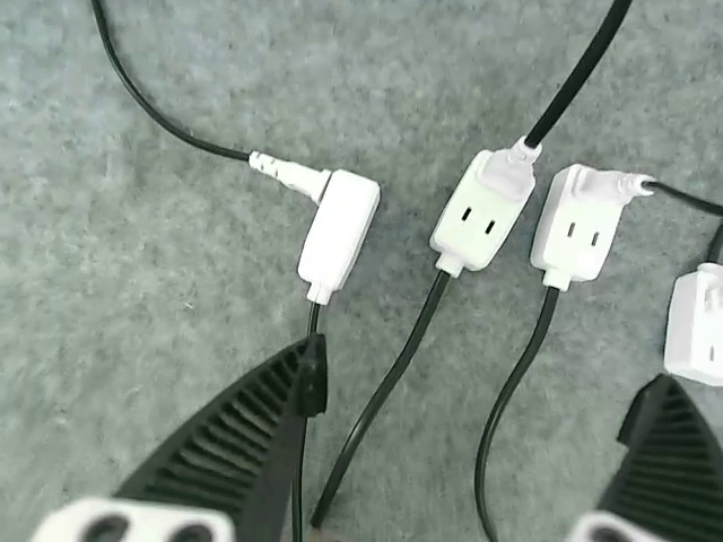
Q: Would you need to subtract from the white plug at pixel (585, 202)'s x-coordinate to reach the centre's x?
A: Yes
Q: To centre the white plug in the next shot, should the wrist yaw right or left?
A: Right
